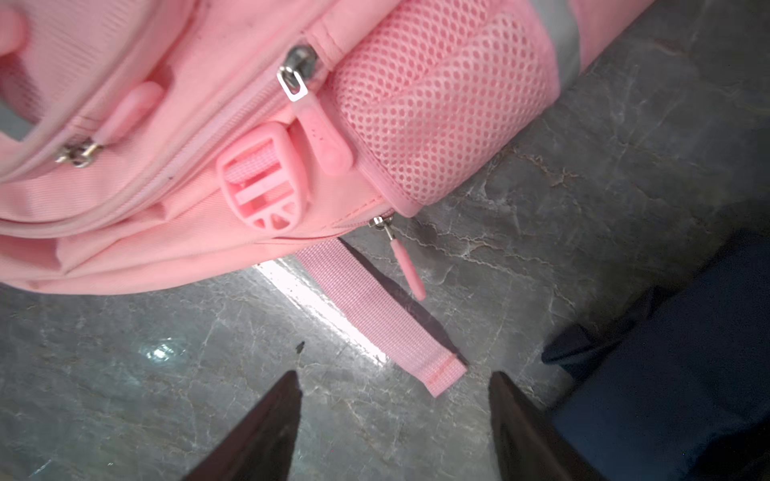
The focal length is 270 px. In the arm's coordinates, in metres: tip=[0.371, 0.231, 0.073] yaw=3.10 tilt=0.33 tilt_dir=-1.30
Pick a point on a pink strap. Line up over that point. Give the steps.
Pink strap: at (375, 317)
Going straight down, the gripper lands at: (400, 315)
Gap right in the picture: about -0.014 m
Gap up in the picture: about -0.002 m
Picture right, in the arm's axes = (cos(yaw), sin(yaw)) = (cos(3.10), sin(3.10)) = (-0.999, 0.042)
Picture up, in the arm's axes = (-sin(yaw), cos(yaw)) = (-0.042, -0.999)
Move = gap right * picture right + gap up * picture up = -0.014 * (-0.999, 0.042) + (-0.002) * (-0.042, -0.999) = (0.014, 0.001) m
New position = tip + move = (0.371, 0.231) + (0.014, 0.001) = (0.385, 0.232) m
Length of the move = sqrt(0.014^2 + 0.001^2) = 0.014 m
Lined up before moving (within 0.02 m)? 0.014 < 0.02, so yes
